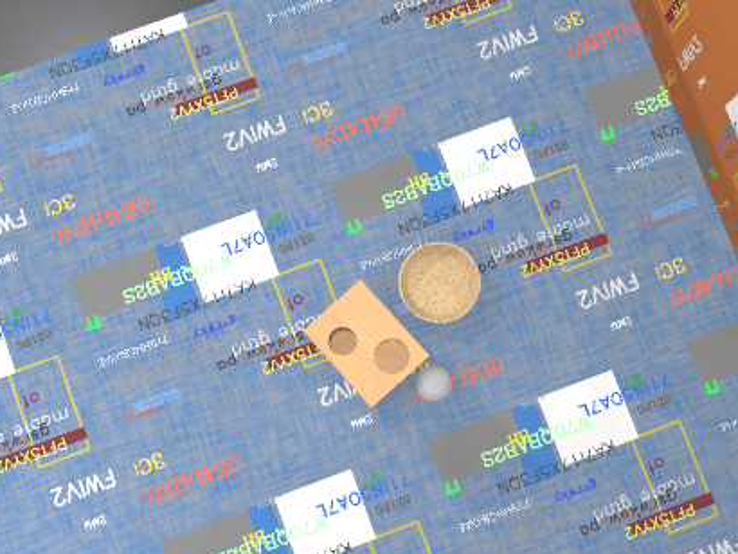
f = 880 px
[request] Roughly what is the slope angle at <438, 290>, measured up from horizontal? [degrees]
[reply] 0
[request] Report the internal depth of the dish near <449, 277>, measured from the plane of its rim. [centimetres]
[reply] 1.2
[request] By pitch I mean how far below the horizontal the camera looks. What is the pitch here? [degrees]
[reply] 81
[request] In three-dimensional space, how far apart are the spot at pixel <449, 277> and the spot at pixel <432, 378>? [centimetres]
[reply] 13.4
